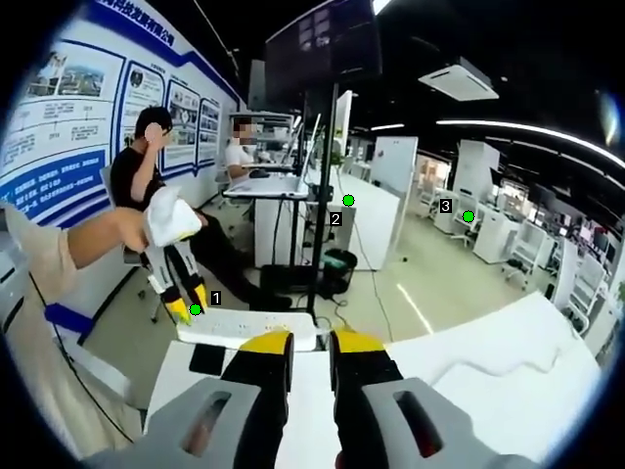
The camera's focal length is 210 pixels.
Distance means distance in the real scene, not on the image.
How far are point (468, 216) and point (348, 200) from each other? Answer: ~2.50 m
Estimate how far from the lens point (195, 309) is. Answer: ~0.30 m
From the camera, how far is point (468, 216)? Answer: ~2.71 m
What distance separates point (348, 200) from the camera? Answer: ~1.68 m
